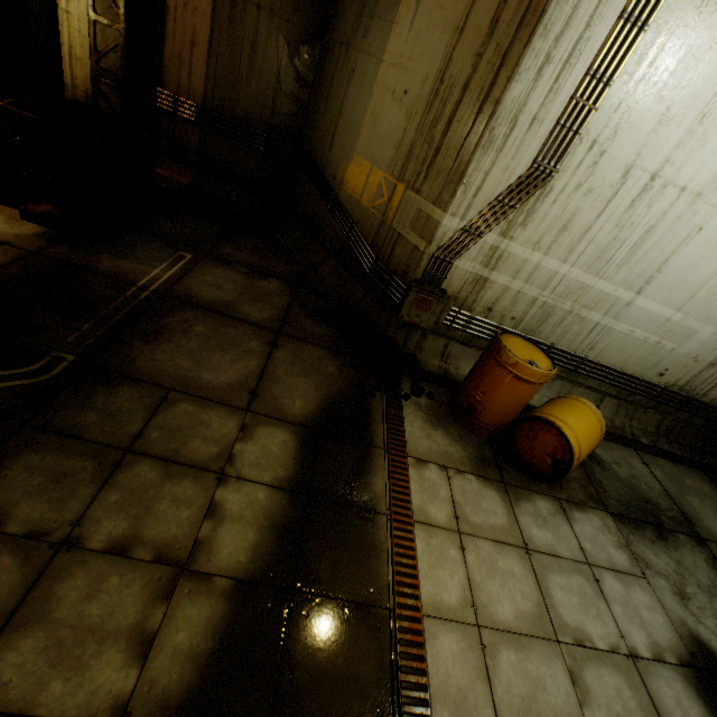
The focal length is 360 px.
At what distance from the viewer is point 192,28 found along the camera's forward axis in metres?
6.16

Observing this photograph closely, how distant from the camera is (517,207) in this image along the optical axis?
14.4 feet

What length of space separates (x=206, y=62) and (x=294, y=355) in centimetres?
589

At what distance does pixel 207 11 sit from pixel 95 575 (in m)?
8.17

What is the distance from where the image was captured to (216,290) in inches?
199

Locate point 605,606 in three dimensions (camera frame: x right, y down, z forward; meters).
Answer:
(2.32, 2.33, 3.36)

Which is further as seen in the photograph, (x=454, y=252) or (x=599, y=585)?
(x=454, y=252)

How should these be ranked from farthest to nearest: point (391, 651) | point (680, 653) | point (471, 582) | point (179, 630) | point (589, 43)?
1. point (589, 43)
2. point (680, 653)
3. point (471, 582)
4. point (391, 651)
5. point (179, 630)

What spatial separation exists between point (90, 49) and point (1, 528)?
752cm

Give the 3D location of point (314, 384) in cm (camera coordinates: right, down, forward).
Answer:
(-53, 31, 428)

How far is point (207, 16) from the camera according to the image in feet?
19.9

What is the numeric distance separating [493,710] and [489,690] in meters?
0.10

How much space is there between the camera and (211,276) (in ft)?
17.4

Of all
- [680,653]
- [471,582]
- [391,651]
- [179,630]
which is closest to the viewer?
[179,630]

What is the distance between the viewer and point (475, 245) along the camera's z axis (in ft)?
15.5

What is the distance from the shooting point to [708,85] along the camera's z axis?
12.1 ft

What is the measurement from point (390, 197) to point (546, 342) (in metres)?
3.21

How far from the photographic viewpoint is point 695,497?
5422mm

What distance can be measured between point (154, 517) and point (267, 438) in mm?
1115

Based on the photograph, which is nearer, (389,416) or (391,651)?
(391,651)

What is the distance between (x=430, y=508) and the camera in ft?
11.5

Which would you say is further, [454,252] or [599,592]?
[454,252]

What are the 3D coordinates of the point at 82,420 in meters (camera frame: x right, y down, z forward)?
(-2.25, 0.51, 2.92)
